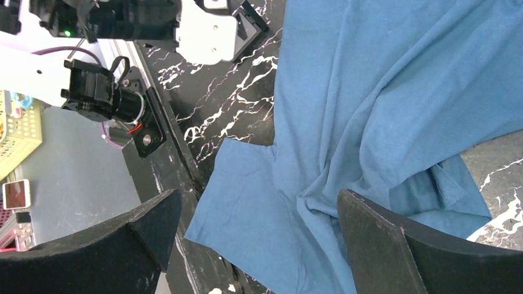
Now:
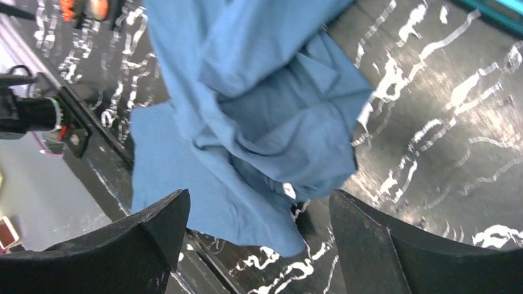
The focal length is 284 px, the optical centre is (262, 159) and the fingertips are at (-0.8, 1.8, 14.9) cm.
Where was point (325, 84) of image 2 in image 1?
[451, 198]
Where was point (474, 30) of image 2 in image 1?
out of view
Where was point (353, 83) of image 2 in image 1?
[474, 206]
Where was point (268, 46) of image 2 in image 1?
[420, 153]
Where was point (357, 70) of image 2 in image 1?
[481, 196]
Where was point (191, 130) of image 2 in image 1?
[289, 184]
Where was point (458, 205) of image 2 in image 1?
out of view
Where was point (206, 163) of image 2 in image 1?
[311, 226]
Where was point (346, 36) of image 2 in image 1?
[477, 164]
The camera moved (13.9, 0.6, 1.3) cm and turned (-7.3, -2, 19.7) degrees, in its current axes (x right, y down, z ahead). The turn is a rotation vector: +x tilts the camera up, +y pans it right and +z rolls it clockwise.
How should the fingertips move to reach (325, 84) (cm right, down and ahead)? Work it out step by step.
Match in image 1: (451, 198)
Lens distortion: small
With the camera's turn undone = (451, 198) rotated by (7.3, 2, -19.7) degrees = (462, 93)
Shift in x = 462 − 325 = 137 px
Pixels from centre = 462 − 262 = 200 px
Depth = (focal length × move right − pixels from centre × move ahead) ÷ shift = (284 × 13.9 − 200 × 1.3) ÷ 137 = (3947.6 − 260) ÷ 137 = 3687.6 ÷ 137 = 26.9 cm
Right of the camera = (x − centre x) × depth ÷ focal length = (325 − 262) × 26.9 ÷ 284 = 6.0 cm
Down from the camera = (y − centre y) × depth ÷ focal length = (84 − 159) × 26.9 ÷ 284 = -7.1 cm
From the fingertips = (right, down, depth) − fingertips = (6.0, -7.1, 26.9) − (-0.8, 1.8, 14.9) = (6.8, -8.9, 12.0) cm
Would closing now pinch that exact spot? no
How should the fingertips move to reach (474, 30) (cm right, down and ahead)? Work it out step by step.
Match in image 1: out of view, so can't triangulate
Depth ≈ 22.2 cm
Right of the camera ≈ 16.8 cm
Down from the camera ≈ -10.3 cm
From the fingertips = (right, down, depth) − fingertips = (16.8, -10.3, 22.2) − (-0.8, 1.8, 14.9) = (17.6, -12.1, 7.3) cm
Would closing now pinch that exact spot? no
